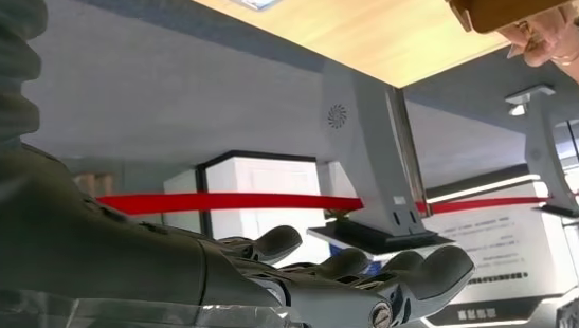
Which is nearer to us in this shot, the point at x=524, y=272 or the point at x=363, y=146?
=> The point at x=363, y=146
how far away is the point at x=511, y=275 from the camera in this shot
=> 7.39 meters
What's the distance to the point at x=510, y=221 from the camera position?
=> 7.46 meters
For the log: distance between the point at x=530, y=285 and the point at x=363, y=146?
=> 7.04 meters
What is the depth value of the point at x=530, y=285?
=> 7.18 meters
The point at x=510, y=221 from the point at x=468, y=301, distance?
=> 1.62 meters
